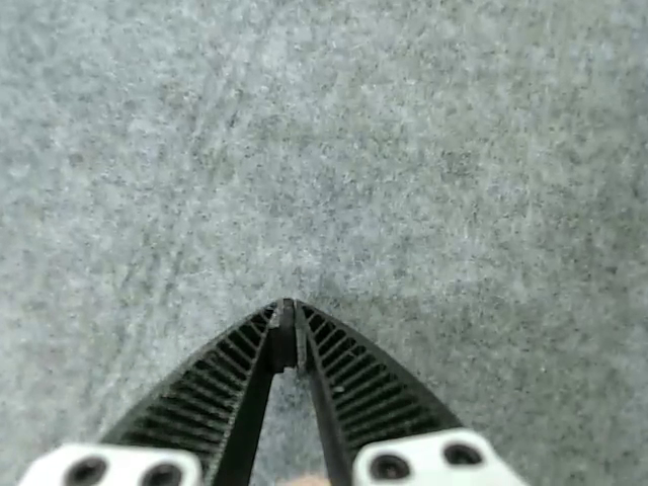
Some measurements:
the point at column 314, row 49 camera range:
0.117 m
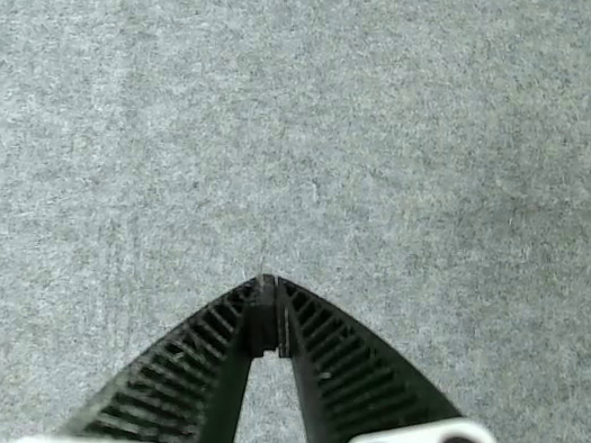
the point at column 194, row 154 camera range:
0.342 m
